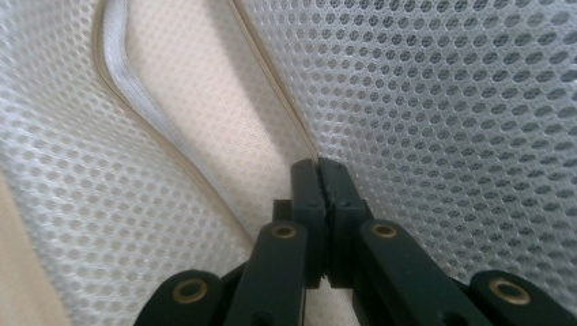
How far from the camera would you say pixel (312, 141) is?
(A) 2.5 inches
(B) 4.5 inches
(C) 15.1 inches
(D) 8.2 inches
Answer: B
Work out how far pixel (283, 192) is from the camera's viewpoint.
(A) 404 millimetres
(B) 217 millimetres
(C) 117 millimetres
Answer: C
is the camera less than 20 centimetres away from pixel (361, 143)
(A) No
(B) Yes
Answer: B
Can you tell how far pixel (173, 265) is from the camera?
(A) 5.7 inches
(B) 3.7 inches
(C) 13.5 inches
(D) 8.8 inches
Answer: B
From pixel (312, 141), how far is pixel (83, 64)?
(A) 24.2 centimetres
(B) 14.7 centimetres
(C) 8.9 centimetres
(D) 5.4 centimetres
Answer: C
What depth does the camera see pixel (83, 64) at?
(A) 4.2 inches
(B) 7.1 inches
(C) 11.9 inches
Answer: A
